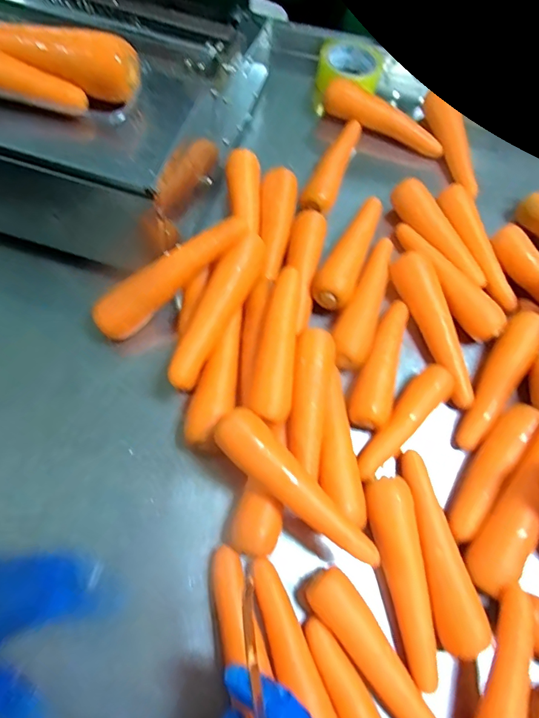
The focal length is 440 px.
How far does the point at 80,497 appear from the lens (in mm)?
435

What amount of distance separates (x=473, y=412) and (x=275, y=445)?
0.248 meters

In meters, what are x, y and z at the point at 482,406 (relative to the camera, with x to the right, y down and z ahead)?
(0.244, 0.055, 0.499)

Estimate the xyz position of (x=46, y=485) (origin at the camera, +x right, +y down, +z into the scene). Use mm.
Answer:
(-227, 129, 444)

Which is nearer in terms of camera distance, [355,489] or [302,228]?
[355,489]

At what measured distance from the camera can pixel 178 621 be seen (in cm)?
40.8

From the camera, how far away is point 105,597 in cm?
40.4

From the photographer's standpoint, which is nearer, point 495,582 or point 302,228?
point 495,582

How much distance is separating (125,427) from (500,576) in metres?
0.402

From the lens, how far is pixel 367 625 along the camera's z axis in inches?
15.35

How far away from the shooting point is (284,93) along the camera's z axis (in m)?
0.721

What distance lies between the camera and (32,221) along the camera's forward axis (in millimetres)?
848

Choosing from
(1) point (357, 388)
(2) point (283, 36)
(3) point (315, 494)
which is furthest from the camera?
(2) point (283, 36)

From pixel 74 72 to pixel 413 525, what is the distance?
52.8cm

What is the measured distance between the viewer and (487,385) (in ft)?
1.700

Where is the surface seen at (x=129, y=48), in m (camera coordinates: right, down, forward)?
(-0.128, -0.285, 0.400)

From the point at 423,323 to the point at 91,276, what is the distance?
19.46 inches

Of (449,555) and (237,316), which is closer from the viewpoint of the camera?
(449,555)

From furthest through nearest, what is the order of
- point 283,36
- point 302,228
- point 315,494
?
point 283,36 > point 302,228 > point 315,494

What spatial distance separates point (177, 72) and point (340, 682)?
1.991ft

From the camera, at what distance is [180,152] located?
0.494m

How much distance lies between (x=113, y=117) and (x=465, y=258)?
459mm

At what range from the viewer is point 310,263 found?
54.4 centimetres
